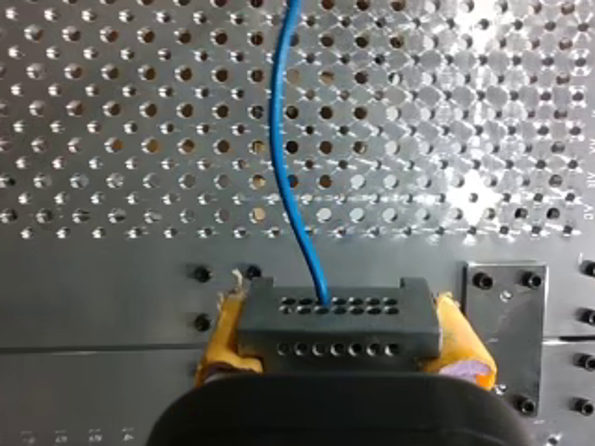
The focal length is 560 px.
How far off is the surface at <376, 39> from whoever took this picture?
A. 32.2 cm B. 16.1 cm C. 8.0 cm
A

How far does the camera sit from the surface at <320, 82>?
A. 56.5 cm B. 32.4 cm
B

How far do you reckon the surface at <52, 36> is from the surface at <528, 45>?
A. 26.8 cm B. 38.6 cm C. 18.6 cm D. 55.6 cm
A

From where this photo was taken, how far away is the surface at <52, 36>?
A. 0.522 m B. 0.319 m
B

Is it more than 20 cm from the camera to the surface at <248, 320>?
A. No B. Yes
A

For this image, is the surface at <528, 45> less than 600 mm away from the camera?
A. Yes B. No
A

